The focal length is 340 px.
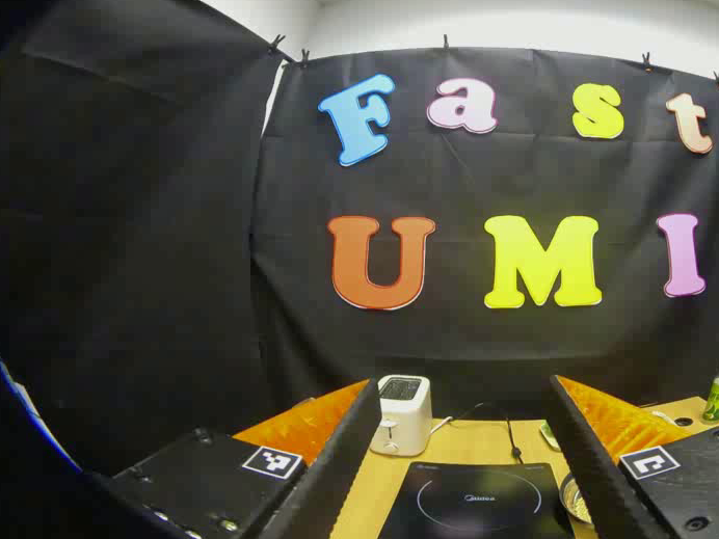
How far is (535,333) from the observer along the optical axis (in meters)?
0.811

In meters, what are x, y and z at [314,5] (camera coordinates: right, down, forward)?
(-0.612, -2.228, 1.803)

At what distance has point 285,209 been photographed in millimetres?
1053

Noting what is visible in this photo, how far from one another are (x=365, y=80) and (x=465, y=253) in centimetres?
80.6

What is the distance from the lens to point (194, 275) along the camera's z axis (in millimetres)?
852

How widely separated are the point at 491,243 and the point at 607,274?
0.362m

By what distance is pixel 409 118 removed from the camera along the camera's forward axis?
976 millimetres

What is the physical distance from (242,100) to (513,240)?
1.047m

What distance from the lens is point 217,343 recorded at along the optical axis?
878 millimetres

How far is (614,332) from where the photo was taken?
2.358ft

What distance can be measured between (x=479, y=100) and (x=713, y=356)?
4.197 feet

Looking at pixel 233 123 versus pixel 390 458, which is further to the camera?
pixel 233 123

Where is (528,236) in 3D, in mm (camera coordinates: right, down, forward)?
(465, -102, 829)

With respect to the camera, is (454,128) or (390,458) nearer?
(390,458)

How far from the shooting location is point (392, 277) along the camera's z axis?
0.950m

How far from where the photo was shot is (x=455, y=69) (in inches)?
37.28
